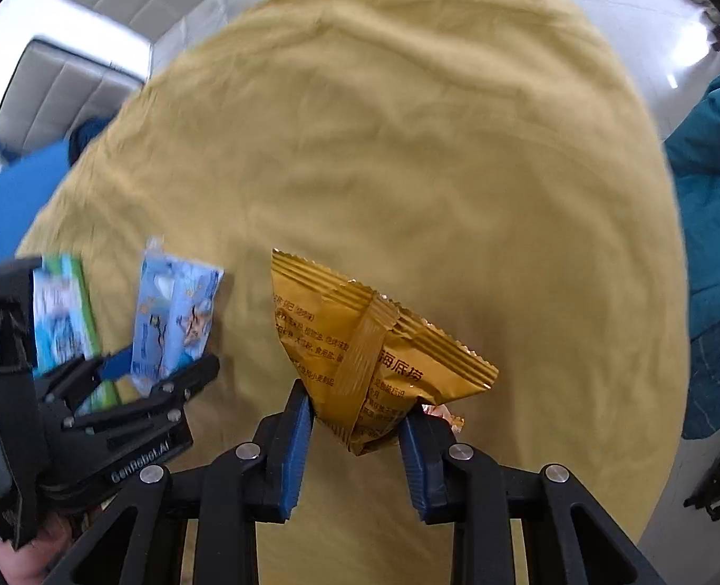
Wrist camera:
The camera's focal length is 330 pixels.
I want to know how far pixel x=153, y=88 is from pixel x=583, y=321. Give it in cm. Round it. 35 cm.
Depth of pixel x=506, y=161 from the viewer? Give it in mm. 128 mm.
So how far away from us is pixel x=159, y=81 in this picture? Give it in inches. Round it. 8 in.
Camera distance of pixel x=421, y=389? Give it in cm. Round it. 9 cm.
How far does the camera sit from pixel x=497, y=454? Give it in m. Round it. 0.15 m.
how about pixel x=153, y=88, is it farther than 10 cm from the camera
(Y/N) Y.
